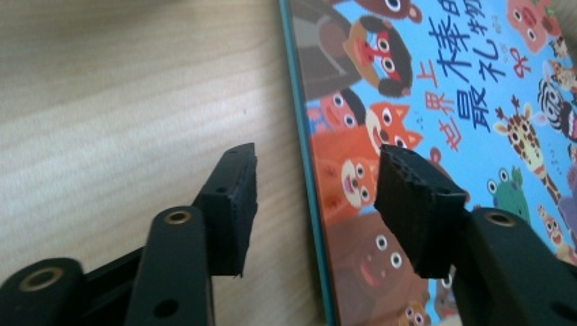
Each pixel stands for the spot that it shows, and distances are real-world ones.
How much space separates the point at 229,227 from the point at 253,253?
50mm

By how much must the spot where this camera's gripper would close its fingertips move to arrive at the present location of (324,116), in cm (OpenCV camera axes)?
(0.5, -2.2, 1.4)

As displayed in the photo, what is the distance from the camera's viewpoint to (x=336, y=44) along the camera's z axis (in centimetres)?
13.6

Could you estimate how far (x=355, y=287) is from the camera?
10.8 cm

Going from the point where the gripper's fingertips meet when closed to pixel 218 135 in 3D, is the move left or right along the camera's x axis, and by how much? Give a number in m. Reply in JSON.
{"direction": "left", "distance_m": 0.039}

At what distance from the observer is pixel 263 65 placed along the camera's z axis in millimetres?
140

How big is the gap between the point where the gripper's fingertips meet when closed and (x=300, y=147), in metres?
0.029

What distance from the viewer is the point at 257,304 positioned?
0.375 ft

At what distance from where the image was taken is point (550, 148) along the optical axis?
0.639 ft

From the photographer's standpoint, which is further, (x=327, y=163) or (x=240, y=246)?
(x=327, y=163)

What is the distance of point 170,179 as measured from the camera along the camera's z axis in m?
0.111

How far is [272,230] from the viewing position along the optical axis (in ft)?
0.405

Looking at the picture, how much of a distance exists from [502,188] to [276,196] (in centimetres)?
13.1

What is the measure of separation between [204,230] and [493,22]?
0.237 meters

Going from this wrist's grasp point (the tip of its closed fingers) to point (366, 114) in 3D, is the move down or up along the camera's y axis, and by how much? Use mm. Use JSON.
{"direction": "up", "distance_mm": 23}

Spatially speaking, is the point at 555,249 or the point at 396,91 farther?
the point at 555,249

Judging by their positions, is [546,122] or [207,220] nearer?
[207,220]

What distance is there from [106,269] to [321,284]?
84 millimetres

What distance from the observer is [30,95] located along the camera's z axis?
3.89 inches

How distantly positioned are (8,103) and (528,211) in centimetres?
24.7

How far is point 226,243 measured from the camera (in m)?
0.074

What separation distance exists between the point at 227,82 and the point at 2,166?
0.082 m

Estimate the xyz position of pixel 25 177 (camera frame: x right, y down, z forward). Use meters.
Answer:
(-0.084, 0.005, 0.093)

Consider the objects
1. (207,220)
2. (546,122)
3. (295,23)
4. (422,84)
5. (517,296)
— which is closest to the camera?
(517,296)

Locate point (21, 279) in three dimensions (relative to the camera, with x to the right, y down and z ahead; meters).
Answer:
(-0.049, 0.021, 0.054)

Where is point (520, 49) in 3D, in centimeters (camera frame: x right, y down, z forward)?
(16.5, -8.1, 20.8)

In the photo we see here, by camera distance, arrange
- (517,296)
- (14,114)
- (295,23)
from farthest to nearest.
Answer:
1. (295,23)
2. (14,114)
3. (517,296)
